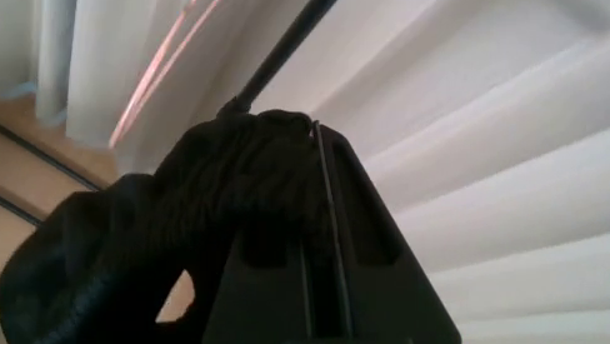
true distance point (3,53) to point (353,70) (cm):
88.0
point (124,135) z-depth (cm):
103.9
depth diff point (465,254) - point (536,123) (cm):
30.9
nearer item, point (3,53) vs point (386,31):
point (386,31)
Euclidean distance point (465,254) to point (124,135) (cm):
87.0
